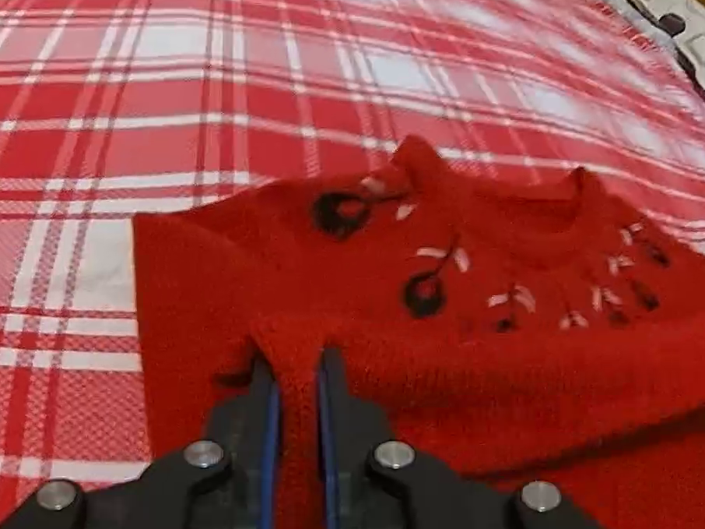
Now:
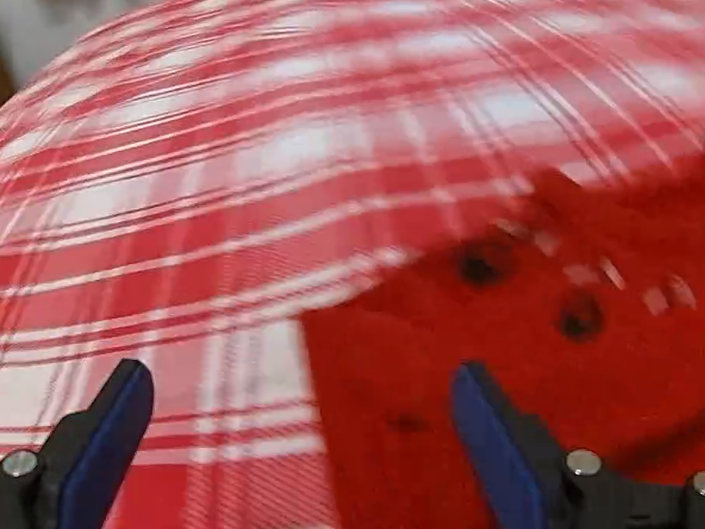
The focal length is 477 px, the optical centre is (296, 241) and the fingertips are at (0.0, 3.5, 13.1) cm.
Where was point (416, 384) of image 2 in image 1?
[247, 324]
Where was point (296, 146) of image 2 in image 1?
[169, 37]
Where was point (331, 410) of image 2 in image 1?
[152, 332]
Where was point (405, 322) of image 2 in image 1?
[244, 253]
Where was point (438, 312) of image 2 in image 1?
[282, 252]
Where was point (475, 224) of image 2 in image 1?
[335, 170]
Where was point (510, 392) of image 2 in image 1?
[344, 352]
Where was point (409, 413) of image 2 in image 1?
[235, 354]
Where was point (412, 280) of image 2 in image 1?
[260, 210]
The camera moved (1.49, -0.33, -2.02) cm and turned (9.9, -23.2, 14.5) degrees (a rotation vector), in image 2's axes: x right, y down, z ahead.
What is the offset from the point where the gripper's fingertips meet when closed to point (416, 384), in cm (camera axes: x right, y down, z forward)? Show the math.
In image 1: (247, 324)
Lens distortion: too large to triangulate
Depth by eye ≈ 17.5 cm
Right of the camera ≈ 4.7 cm
Down from the camera ≈ 5.6 cm
From the fingertips = (right, down, depth) − fingertips = (4.7, 5.6, 17.5) − (0.0, 3.5, 13.1) = (4.7, 2.1, 4.4) cm
Between the fingers? no
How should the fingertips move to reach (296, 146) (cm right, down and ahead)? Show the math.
In image 1: (169, 37)
Lens distortion: too large to triangulate
Depth by eye ≈ 34.2 cm
Right of the camera = (x − centre x) × depth ÷ focal length = (296 − 296) × 34.2 ÷ 477 = 0.0 cm
Down from the camera = (y − centre y) × depth ÷ focal length = (146 − 241) × 34.2 ÷ 477 = -6.8 cm
From the fingertips = (right, down, depth) − fingertips = (0.0, -6.8, 34.2) − (0.0, 3.5, 13.1) = (0.0, -10.3, 21.1) cm
Between the fingers? no
